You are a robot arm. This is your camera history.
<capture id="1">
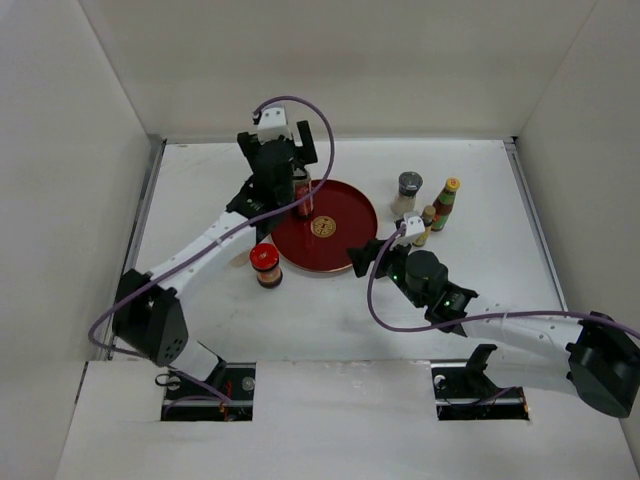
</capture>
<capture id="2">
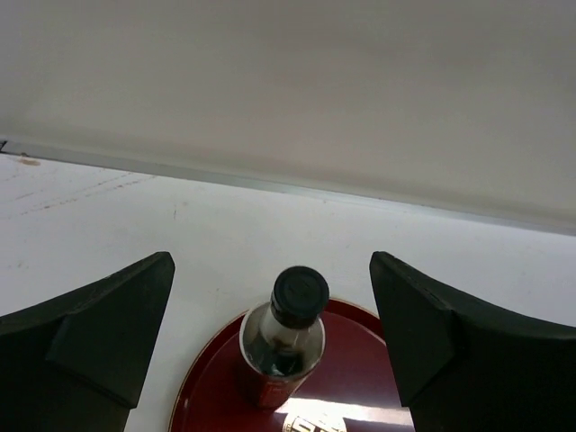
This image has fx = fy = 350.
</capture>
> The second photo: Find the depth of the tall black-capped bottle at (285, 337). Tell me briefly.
23.8cm, roughly.
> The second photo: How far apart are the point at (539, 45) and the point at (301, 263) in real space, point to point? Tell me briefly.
36.9cm or so.
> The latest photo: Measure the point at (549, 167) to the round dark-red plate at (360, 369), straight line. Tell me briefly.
It's about 40.4cm.
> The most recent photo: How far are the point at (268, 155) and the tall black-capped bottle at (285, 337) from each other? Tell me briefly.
Best guess: 36.0cm.
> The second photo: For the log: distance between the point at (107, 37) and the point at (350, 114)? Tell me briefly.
Estimated: 31.2cm.
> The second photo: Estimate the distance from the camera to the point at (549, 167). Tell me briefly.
Estimated at 50.9cm.
